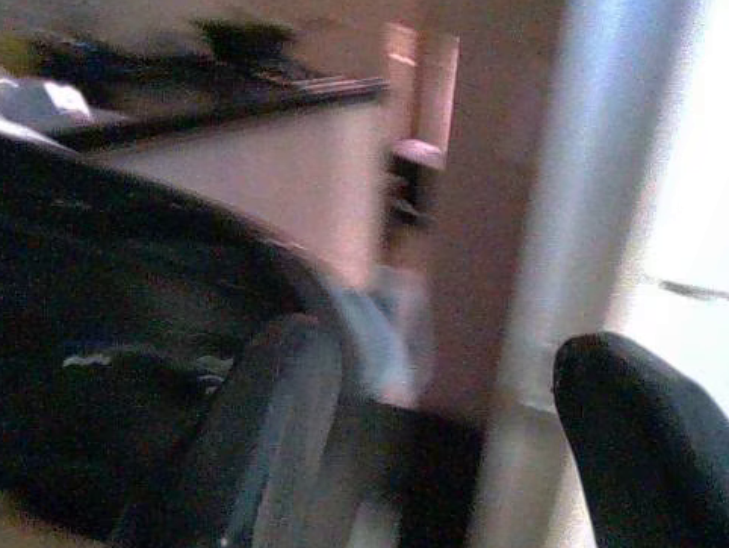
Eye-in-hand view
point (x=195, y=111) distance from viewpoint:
89 centimetres
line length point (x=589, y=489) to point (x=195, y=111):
89 centimetres
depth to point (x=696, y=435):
7 centimetres
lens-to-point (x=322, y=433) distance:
9 centimetres
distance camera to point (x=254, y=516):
6 centimetres
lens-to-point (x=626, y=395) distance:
8 centimetres
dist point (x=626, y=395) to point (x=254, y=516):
5 centimetres
